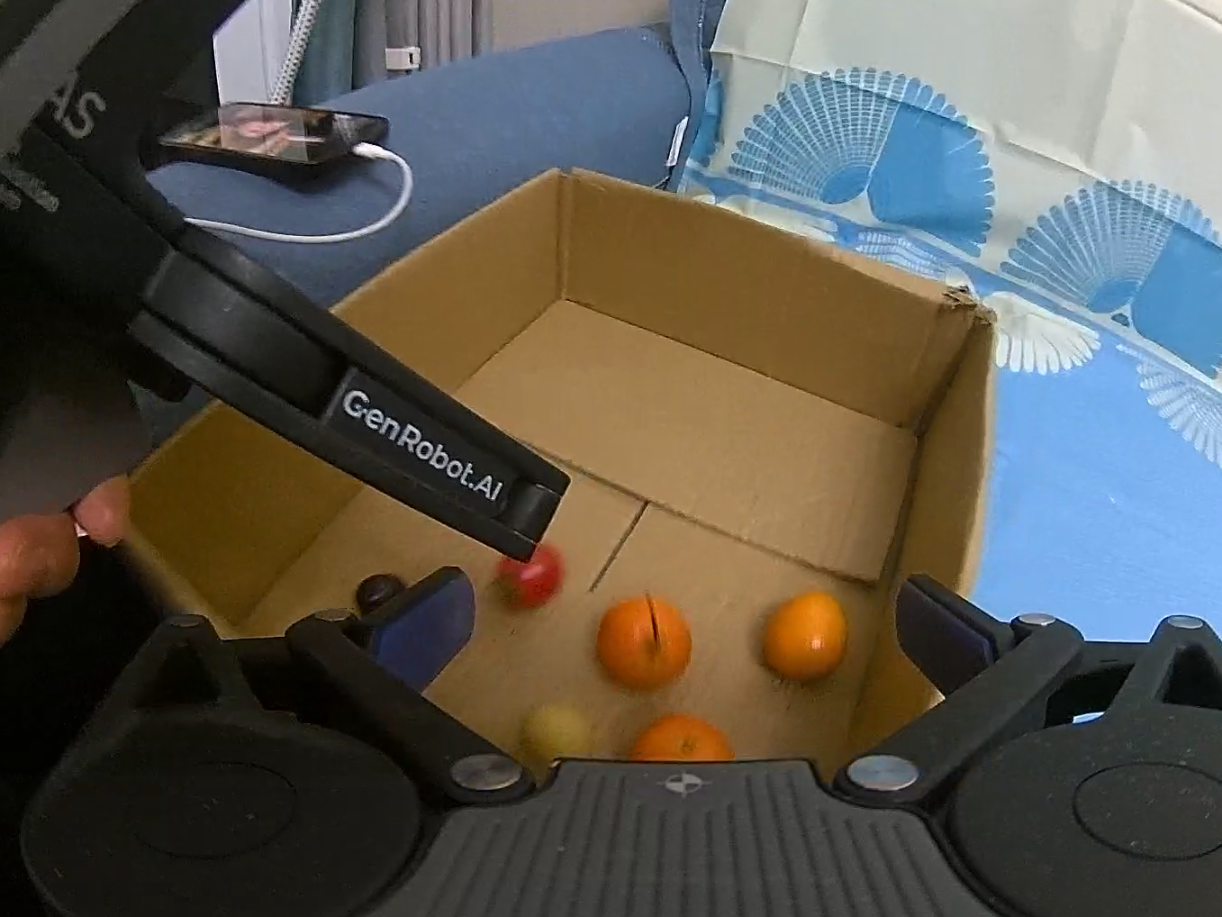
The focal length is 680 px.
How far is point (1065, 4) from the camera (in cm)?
47.8
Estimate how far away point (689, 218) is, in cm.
39.7
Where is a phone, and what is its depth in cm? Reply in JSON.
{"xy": [259, 138], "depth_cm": 31.9}
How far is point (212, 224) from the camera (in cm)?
25.9
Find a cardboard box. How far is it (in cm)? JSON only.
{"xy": [764, 411], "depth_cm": 41.8}
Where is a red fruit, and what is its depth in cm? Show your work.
Position in the image: (535, 581)
Endpoints: (502, 588), (563, 566)
Size in pixels = sqrt((563 - 502)^2 + (588 - 566)^2) = 65 px
Real size ≈ 3.0 cm
Depth = focal length * real size / size in pixels = 680 * 3.0 / 65 = 31.4 cm
